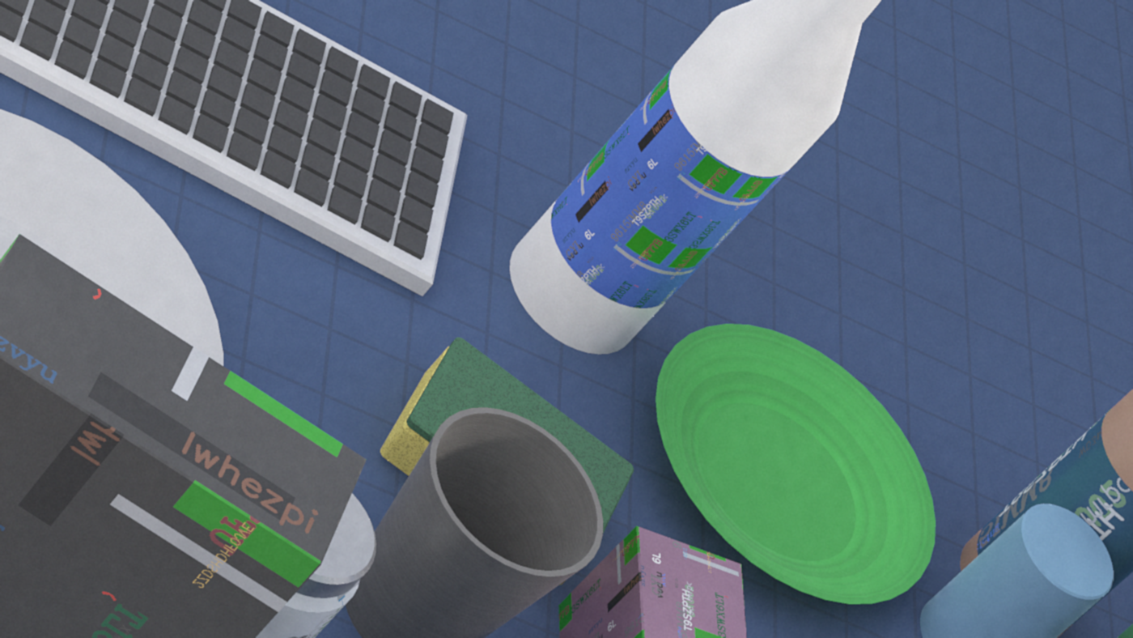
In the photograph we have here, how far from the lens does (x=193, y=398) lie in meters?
1.521

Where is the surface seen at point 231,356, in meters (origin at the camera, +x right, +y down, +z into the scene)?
(-0.158, 0.018, 1.867)

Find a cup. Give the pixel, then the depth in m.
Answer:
(501, 508), 1.821 m

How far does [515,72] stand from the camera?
211.6 centimetres

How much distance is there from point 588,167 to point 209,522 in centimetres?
51.6

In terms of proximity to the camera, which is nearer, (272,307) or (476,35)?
(272,307)

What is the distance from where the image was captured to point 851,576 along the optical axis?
1.999 m

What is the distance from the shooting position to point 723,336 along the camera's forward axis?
2.043 meters

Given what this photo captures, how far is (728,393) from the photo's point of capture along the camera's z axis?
2041 mm

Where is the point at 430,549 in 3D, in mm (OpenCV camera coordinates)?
(-60, 102, 1748)

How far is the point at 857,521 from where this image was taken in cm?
203.9

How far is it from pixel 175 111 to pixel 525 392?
0.218 meters

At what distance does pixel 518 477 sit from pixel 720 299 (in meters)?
0.313

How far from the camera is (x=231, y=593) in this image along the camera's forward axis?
1.527 meters

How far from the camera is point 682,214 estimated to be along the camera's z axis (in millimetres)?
1935

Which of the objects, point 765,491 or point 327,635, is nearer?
point 327,635

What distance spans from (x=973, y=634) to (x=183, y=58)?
0.488m

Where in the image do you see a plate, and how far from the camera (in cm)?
(795, 464), 204.0 cm

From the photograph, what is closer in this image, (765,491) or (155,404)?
(155,404)
